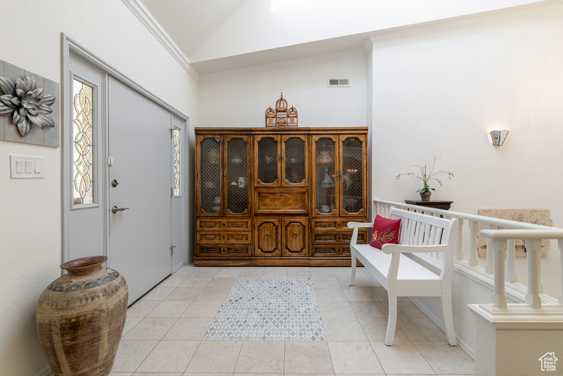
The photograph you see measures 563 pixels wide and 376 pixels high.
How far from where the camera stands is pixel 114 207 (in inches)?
82.2

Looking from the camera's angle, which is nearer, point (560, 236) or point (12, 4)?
point (560, 236)

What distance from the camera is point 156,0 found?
94.2 inches

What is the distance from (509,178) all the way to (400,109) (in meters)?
1.75

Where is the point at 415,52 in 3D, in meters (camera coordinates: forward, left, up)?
(3.51, -1.92, 1.94)

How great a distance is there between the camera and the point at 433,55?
349 centimetres

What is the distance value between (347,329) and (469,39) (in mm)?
4112

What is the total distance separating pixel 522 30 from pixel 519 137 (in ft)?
4.87

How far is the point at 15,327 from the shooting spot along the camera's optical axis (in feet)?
4.20

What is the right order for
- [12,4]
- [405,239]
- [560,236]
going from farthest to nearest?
[405,239]
[12,4]
[560,236]

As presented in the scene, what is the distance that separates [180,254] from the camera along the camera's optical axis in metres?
3.35

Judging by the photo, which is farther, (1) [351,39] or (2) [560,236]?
(1) [351,39]

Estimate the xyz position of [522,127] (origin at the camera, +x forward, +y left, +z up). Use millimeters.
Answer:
(3389, -3325, 834)

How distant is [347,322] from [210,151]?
2667 millimetres

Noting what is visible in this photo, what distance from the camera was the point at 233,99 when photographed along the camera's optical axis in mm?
3959

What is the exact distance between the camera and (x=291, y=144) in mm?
3451

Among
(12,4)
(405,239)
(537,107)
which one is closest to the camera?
(12,4)

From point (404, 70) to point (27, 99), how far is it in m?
4.00

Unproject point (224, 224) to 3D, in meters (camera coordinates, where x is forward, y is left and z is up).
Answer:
(3.43, 0.80, -0.51)

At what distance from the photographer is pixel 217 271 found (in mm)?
3264

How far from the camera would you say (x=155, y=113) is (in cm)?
271

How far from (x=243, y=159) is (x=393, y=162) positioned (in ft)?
7.03

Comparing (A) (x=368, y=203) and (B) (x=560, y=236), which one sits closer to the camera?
(B) (x=560, y=236)
